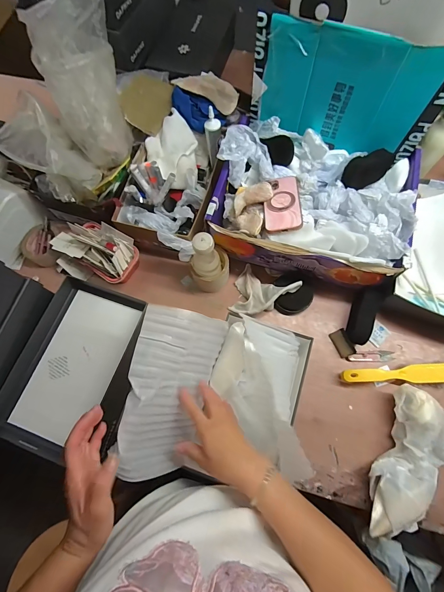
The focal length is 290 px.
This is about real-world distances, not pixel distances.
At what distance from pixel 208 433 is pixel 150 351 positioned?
0.147 meters

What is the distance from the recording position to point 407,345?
0.649 metres

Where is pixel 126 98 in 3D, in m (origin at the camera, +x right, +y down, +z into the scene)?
(-0.234, -0.483, 0.709)

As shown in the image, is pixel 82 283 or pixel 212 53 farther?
pixel 212 53

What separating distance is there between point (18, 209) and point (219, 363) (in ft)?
1.960

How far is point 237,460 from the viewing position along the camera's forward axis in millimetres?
398

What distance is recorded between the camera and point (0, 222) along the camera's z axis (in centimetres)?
66.6

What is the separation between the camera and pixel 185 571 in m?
0.262

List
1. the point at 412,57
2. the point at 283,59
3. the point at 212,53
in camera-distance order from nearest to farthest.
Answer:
the point at 412,57 → the point at 283,59 → the point at 212,53

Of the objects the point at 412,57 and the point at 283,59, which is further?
the point at 283,59

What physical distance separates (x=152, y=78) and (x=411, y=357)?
0.886 meters

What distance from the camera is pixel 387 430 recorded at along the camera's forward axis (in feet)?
1.897

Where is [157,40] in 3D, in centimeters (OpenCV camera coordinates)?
(-18.0, -71.3, 80.9)

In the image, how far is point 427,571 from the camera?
650mm

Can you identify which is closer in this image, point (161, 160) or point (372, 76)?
point (372, 76)

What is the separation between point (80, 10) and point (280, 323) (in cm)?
71.6

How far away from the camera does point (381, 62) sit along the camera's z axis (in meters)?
0.484

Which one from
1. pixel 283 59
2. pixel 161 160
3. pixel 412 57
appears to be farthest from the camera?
pixel 161 160

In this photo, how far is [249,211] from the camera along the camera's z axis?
62.9 cm

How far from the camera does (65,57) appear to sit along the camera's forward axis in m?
0.557

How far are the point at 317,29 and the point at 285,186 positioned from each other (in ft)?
0.830

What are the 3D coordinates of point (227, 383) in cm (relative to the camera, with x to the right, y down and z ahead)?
(1.0, 16.9, 56.0)

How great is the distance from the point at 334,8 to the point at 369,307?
20.27 inches
